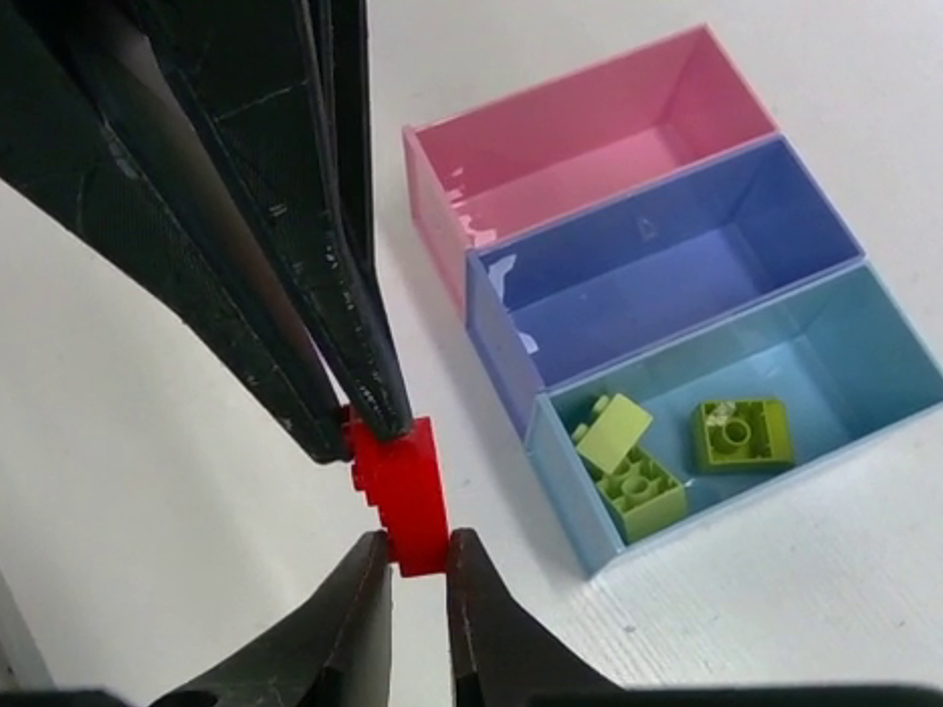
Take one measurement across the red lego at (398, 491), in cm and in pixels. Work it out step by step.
True size ≈ 1.3 cm
Opposite edges: (365, 497), (441, 485)
Apparent size = √((441 − 365)² + (497 − 485)²) = 77 px
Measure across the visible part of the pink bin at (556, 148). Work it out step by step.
True size ≈ 17.4 cm
Opposite edges: (419, 230), (723, 53)
Apparent size = √((723 − 419)² + (230 − 53)²) = 352 px
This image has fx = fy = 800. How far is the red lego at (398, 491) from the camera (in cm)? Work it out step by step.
Distance = focal length × true size ÷ apparent size = 800 × 1.3 ÷ 77 = 13.5 cm
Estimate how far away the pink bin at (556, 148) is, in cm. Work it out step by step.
Distance = focal length × true size ÷ apparent size = 800 × 17.4 ÷ 352 = 39.5 cm
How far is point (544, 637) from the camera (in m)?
0.093
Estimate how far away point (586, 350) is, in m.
0.417
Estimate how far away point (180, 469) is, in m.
0.401
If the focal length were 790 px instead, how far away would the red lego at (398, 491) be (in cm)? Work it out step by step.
Distance = focal length × true size ÷ apparent size = 790 × 1.3 ÷ 77 = 13.3 cm
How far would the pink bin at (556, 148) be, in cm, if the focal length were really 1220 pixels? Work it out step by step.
Distance = focal length × true size ÷ apparent size = 1220 × 17.4 ÷ 352 = 60.3 cm
